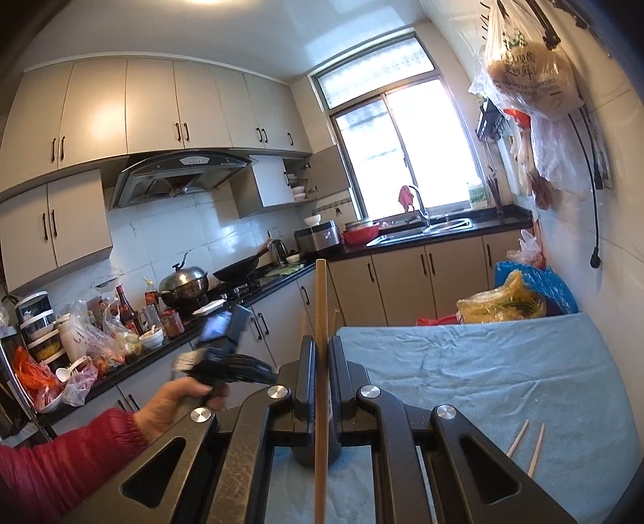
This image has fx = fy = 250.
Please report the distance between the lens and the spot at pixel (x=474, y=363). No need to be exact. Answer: About 38 cm.
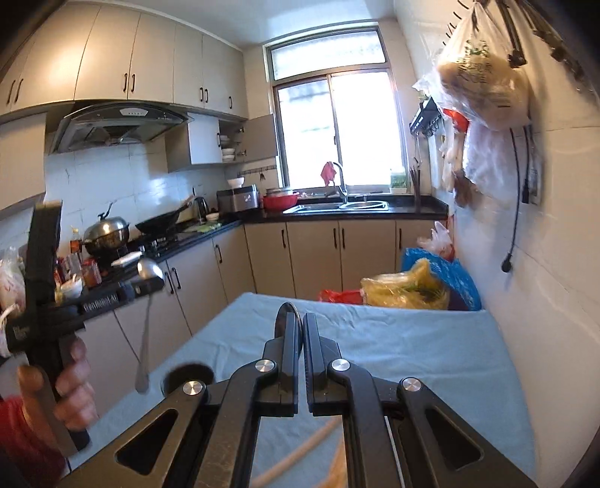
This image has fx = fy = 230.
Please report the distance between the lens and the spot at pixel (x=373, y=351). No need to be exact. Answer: About 40 cm.
